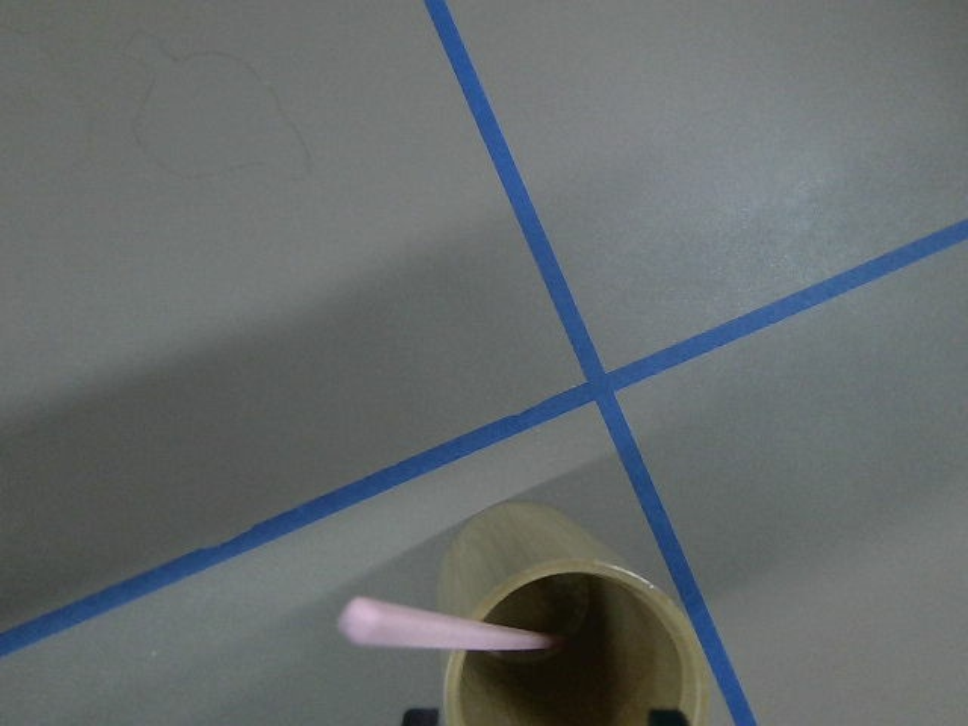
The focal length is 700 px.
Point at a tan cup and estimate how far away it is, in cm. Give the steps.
Position in the image: (522, 567)
Edge pixels: (456, 614), (682, 614)
Size in pixels = 682 − 456 = 226 px
Physical size ≈ 6.9 cm
Depth = focal length × physical size ÷ size in pixels = 700 × 6.9 ÷ 226 = 21.4 cm
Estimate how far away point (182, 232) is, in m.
0.33
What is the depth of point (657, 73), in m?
0.36
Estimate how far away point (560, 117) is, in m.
0.35
